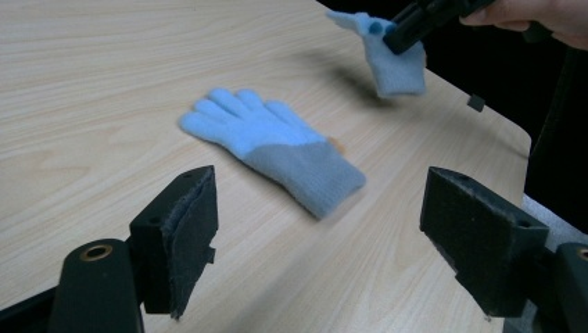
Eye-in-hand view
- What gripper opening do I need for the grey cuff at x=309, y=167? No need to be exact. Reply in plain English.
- Just about 6 cm.
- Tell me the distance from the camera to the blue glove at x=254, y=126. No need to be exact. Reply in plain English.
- Depth: 22 cm.
